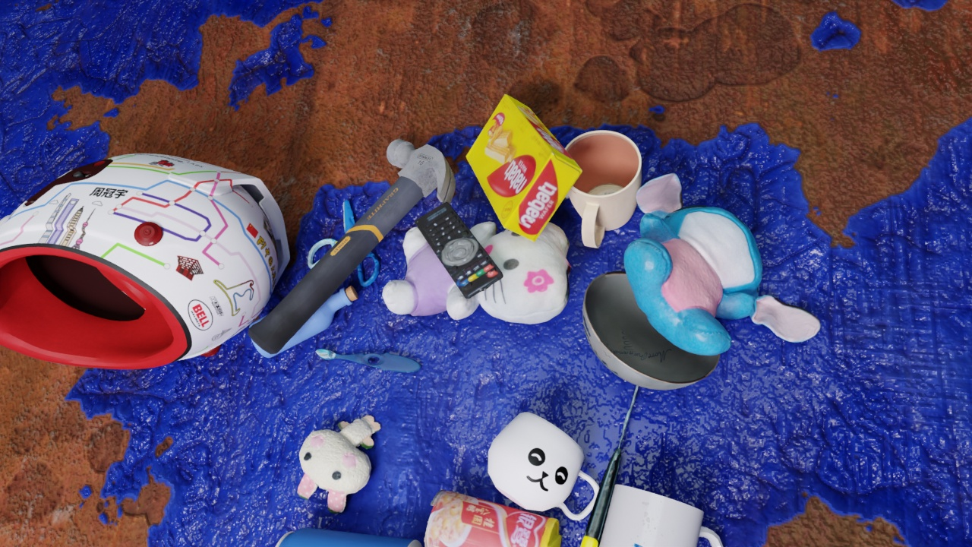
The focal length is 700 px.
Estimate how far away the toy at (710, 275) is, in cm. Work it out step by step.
Edges: (662, 176), (790, 342)
True size across the view ≈ 20.8 cm
Apparent size = √((790 − 662)² + (342 − 176)²) = 210 px
Distance = focal length × true size / apparent size = 700 × 20.8 / 210 = 69.3 cm
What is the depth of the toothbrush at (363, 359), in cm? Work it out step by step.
Edges: (316, 352), (420, 365)
True size across the view ≈ 12.2 cm
Apparent size = √((420 − 316)² + (365 − 352)²) = 105 px
Distance = focal length × true size / apparent size = 700 × 12.2 / 105 = 81.3 cm
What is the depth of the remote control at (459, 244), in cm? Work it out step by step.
Edges: (433, 209), (486, 288)
True size across the view ≈ 10.2 cm
Apparent size = √((486 − 433)² + (288 − 209)²) = 95 px
Distance = focal length × true size / apparent size = 700 × 10.2 / 95 = 75.2 cm
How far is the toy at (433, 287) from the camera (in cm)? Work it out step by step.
Edges: (382, 288), (568, 294)
True size across the view ≈ 20.7 cm
Apparent size = √((568 − 382)² + (294 − 288)²) = 186 px
Distance = focal length × true size / apparent size = 700 × 20.7 / 186 = 77.9 cm
